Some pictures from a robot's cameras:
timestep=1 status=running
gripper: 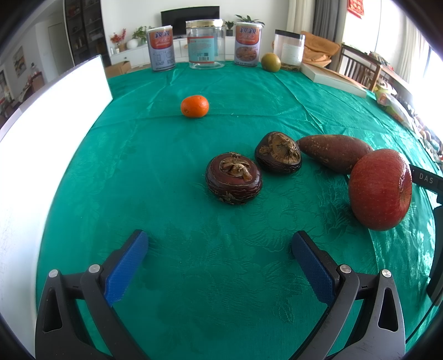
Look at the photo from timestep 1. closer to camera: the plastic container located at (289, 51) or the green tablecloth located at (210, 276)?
the green tablecloth

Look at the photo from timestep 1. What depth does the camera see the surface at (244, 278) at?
0.096m

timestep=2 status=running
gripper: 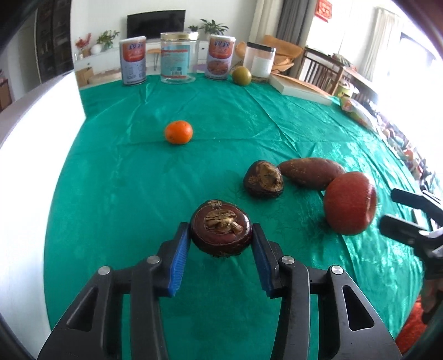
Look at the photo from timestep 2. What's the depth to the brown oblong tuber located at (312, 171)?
0.170m

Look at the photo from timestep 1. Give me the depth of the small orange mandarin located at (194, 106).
0.182m

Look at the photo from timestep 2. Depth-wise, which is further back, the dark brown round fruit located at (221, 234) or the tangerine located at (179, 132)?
the tangerine

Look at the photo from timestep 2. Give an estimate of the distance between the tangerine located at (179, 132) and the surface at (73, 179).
0.145m

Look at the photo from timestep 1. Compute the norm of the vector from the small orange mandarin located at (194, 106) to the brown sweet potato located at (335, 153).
0.158m

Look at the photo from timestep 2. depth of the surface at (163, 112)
0.250m

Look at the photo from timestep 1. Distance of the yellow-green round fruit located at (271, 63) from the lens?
0.313m

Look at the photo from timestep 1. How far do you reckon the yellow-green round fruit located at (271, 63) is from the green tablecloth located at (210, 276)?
0.421m

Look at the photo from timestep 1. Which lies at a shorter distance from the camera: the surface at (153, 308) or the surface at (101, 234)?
the surface at (153, 308)

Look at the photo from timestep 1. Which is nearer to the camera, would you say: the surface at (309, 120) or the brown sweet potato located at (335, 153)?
the brown sweet potato located at (335, 153)

